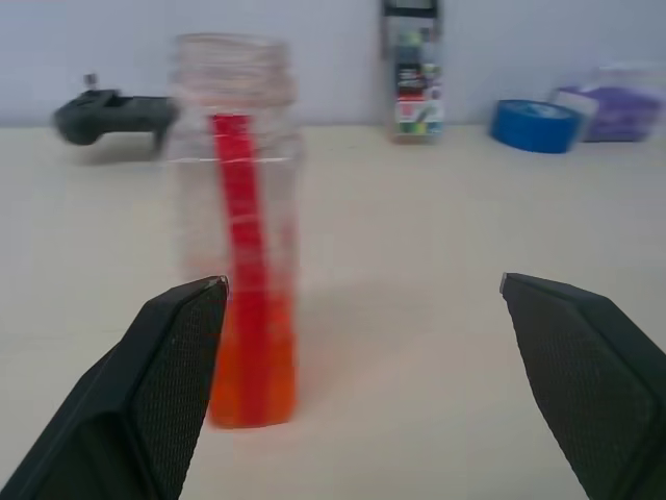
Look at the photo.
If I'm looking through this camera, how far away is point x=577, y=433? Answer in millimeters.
Close to 74 mm.
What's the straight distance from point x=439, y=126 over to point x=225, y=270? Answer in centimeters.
Around 45.5 cm, point to point.
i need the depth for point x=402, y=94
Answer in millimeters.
Maybe 512 mm.
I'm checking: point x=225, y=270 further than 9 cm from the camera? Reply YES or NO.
YES
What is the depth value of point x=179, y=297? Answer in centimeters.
Maybe 8.1 cm.
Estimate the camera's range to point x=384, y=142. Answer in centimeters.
Roughly 54.1 cm from the viewpoint.
